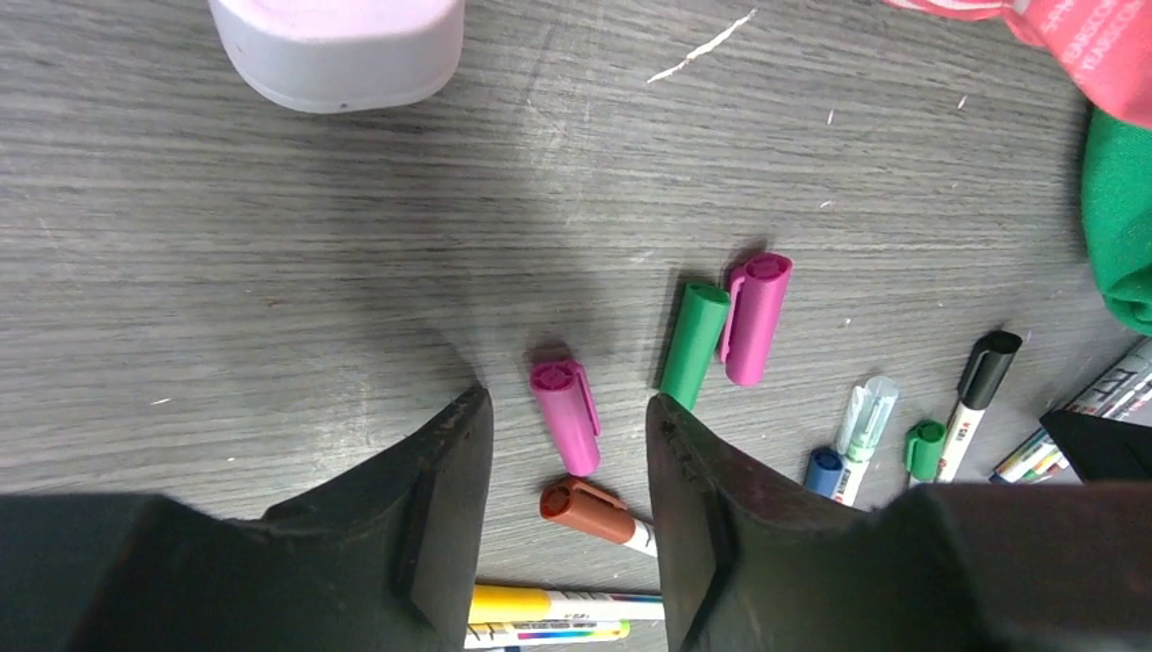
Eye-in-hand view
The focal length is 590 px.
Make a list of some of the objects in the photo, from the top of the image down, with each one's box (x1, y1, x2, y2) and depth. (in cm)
white plastic container: [209, 0, 465, 113]; 7.0 cm
green cloth: [1081, 110, 1152, 336]; 16.9 cm
pink marker cap: [720, 253, 793, 386]; 14.8 cm
green marker cap: [660, 283, 731, 410]; 14.5 cm
white marker: [936, 331, 1023, 482]; 23.2 cm
pink marker cap: [530, 360, 600, 477]; 14.1 cm
white marker: [831, 376, 899, 507]; 22.1 cm
green marker cap: [905, 420, 946, 482]; 25.9 cm
brown marker: [539, 477, 658, 557]; 17.8 cm
yellow marker: [469, 585, 664, 623]; 20.0 cm

